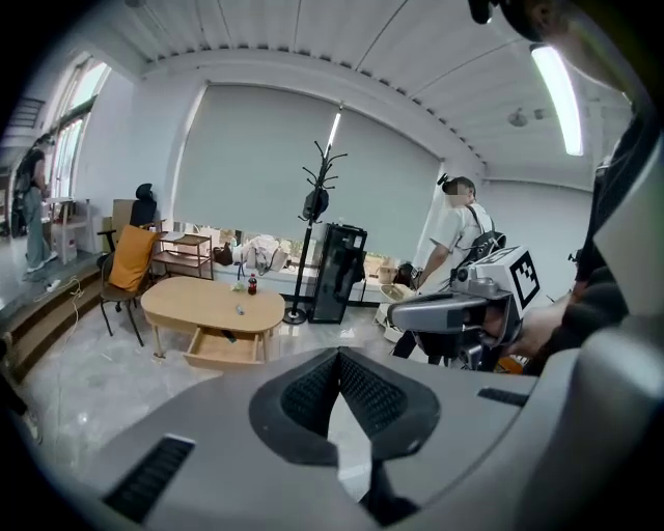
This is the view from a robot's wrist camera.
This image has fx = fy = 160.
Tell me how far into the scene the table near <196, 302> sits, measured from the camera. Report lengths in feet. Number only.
2.6
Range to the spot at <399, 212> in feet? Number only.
6.8
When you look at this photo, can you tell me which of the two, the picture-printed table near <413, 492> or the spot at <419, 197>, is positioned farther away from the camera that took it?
Not visible
